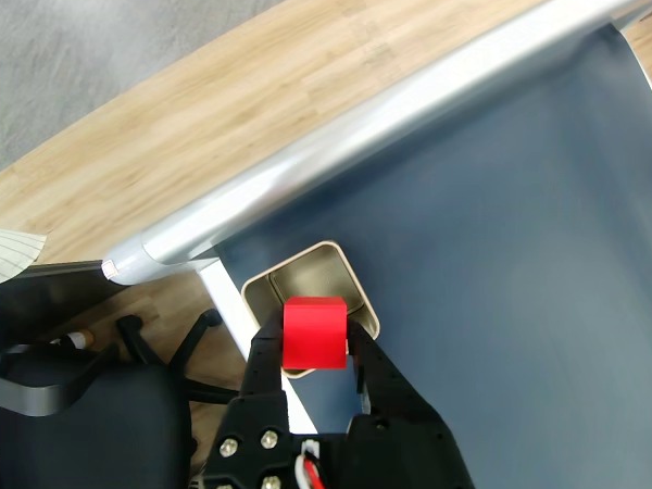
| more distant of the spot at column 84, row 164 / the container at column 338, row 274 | the spot at column 84, row 164 |
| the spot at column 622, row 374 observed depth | 9.2 inches |
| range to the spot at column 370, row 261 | 9.4 inches |
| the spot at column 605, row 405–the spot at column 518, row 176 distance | 8.8 inches |
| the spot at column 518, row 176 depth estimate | 9.2 inches |
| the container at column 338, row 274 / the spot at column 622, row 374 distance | 10.7 inches |
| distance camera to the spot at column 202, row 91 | 37.2 inches |
